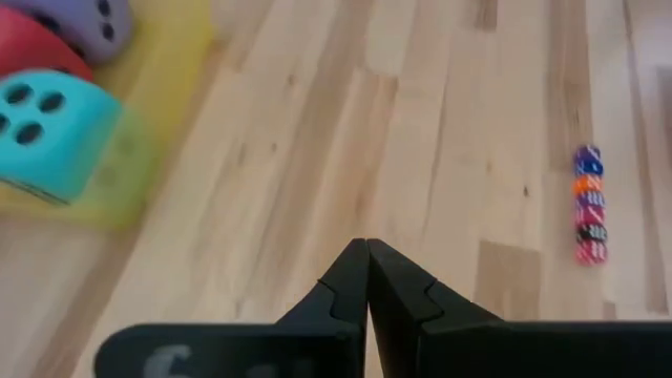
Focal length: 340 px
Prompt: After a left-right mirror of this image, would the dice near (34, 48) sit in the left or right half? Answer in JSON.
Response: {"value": "right"}

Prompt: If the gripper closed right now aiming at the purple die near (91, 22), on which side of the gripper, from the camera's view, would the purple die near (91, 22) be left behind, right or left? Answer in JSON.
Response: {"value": "left"}

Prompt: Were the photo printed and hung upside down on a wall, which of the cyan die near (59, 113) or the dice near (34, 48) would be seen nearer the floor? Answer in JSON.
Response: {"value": "the dice"}

